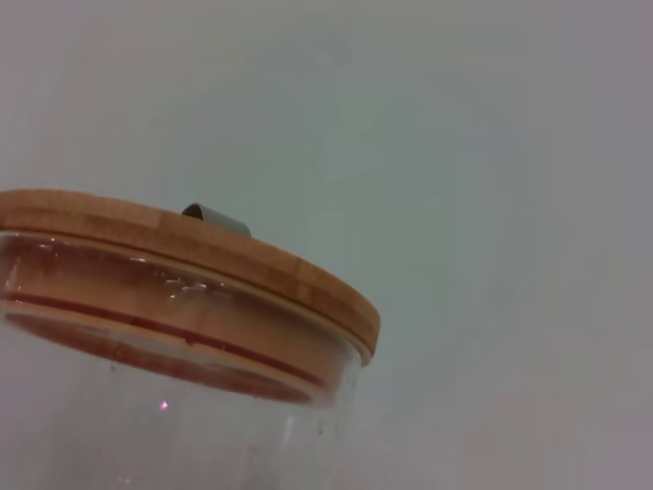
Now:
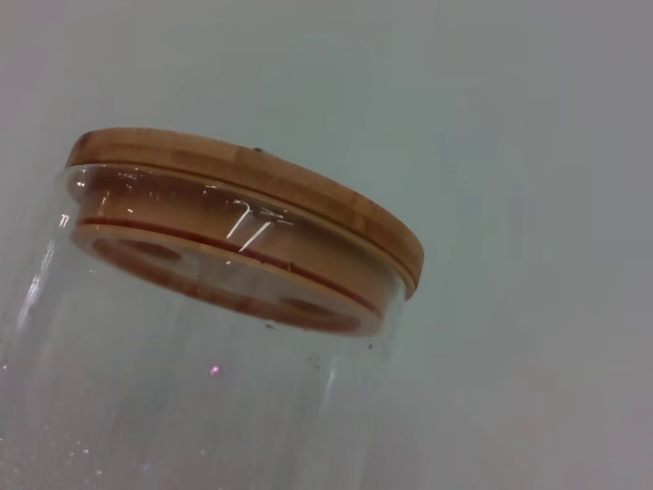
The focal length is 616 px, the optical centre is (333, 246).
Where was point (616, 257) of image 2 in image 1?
[583, 309]
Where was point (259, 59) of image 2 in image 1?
[208, 103]
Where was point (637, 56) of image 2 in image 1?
[596, 100]
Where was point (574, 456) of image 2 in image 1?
out of view
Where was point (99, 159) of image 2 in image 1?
[6, 225]
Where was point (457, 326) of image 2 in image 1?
[421, 385]
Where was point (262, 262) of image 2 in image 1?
[194, 343]
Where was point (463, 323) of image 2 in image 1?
[427, 381]
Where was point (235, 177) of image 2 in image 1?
[159, 246]
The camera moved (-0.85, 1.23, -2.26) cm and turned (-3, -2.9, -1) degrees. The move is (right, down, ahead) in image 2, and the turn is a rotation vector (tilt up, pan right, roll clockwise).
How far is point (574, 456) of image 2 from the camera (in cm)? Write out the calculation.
Match in image 1: out of view, so can't triangulate
Depth: about 33.2 cm
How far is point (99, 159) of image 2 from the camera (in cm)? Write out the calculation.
Match in image 1: (6, 225)
Lens distortion: small
Without the rotation = (6, 225) rotated by (3, 2.9, 1) degrees = (45, 188)
Parallax in x = 45 - 99 = -54 px
Pixels from centre = 45 - 333 = -288 px
Depth = (focal length * move right - pixels from centre * move ahead) / parallax = (616 * (-0.85) - (-288) * (-2.26)) / (-54) = (-523.6 - 650.88) / (-54) = -1174.48 / (-54) = 21.7 cm
